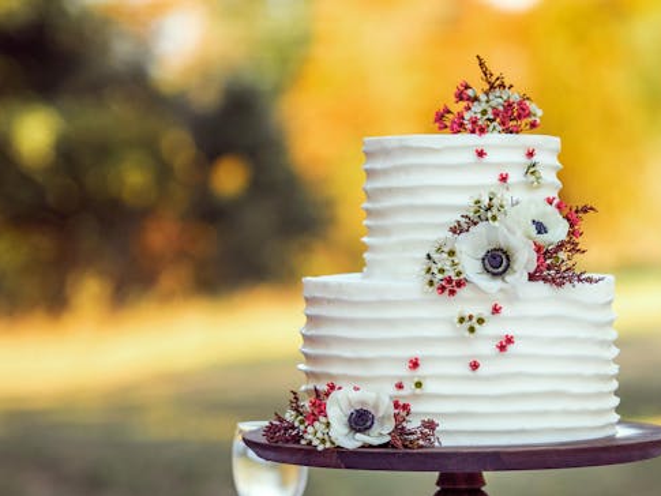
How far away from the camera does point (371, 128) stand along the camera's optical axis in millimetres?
16573

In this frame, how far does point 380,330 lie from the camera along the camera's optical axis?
3.52 meters

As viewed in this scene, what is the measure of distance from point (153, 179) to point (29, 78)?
1.59m

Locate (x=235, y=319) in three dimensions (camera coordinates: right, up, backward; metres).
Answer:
(-0.93, -0.70, -15.42)

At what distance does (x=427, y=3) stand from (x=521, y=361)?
44.9 ft

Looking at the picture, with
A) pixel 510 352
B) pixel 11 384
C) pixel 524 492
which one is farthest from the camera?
pixel 11 384

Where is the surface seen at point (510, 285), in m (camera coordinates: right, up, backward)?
(0.40, -0.08, -3.47)

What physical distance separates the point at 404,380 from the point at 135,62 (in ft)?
41.3

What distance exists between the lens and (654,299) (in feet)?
53.8

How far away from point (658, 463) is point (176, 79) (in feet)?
22.1

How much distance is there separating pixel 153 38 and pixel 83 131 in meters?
1.20

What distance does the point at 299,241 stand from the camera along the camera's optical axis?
51.7 feet

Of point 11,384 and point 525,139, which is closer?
point 525,139

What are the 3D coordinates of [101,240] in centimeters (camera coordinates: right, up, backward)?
(-225, 7, -1557)

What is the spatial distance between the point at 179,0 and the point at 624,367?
5858 mm

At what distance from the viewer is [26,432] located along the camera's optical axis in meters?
12.4

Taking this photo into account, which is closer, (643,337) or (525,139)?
(525,139)

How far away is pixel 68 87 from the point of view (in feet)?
51.6

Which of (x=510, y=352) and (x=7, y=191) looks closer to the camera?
(x=510, y=352)

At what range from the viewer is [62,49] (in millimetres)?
15719

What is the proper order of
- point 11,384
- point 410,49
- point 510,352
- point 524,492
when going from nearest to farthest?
point 510,352 < point 524,492 < point 11,384 < point 410,49

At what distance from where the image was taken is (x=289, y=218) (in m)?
15.8

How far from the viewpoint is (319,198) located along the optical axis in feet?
52.3
